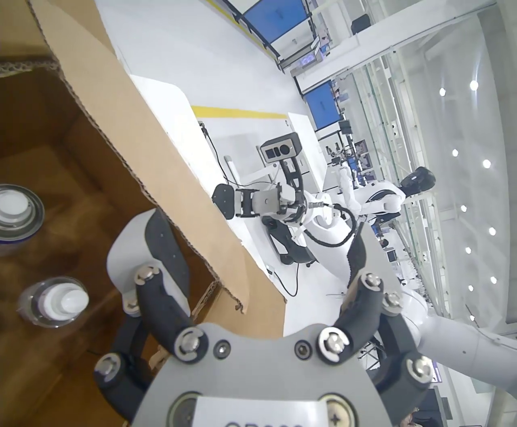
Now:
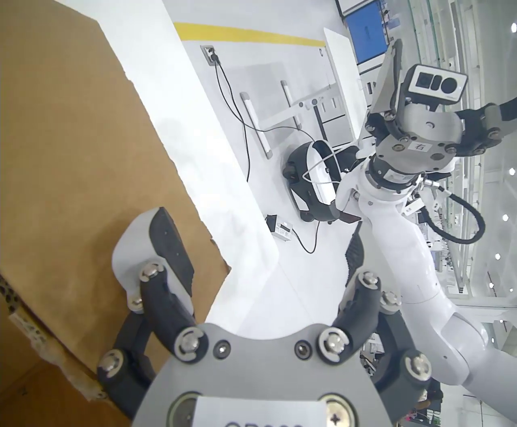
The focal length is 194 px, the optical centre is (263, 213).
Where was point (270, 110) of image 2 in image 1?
[248, 169]
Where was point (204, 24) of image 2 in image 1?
[195, 105]
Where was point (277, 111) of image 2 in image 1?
[255, 170]
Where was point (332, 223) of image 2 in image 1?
[310, 265]
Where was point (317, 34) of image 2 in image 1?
[282, 109]
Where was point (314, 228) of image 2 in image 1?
[294, 271]
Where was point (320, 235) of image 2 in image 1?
[300, 278]
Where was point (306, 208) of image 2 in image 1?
[285, 252]
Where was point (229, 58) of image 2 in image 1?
[215, 130]
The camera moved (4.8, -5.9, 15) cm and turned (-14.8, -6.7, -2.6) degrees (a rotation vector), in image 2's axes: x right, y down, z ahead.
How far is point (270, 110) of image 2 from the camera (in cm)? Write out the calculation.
Match in image 1: (248, 169)
Lens distortion: small
With the camera's turn undone = (248, 169) rotated by (14.8, 6.7, 2.6) degrees = (274, 112)
Parallax in x = 274 − 270 = 4 px, too small to triangulate
Estimated depth ≈ 162.4 cm
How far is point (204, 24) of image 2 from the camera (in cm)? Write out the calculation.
Match in image 1: (195, 105)
Lens distortion: too large to triangulate
Estimated depth ≈ 111.9 cm
